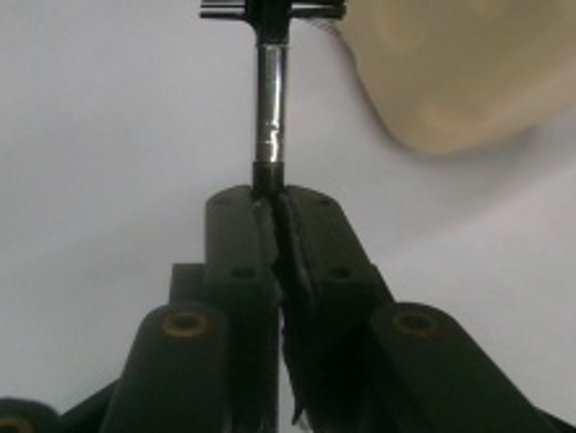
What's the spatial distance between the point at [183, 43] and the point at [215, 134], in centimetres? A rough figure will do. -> 4 centimetres
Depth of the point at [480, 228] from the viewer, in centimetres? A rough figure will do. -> 22 centimetres
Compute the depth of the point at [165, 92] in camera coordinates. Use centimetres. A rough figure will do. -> 20 centimetres
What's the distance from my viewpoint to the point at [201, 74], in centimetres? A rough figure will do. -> 20 centimetres
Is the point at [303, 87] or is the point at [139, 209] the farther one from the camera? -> The point at [303, 87]
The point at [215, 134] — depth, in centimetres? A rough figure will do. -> 20 centimetres
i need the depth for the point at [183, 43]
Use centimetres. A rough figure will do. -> 21 centimetres
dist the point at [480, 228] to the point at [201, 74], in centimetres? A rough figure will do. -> 12 centimetres
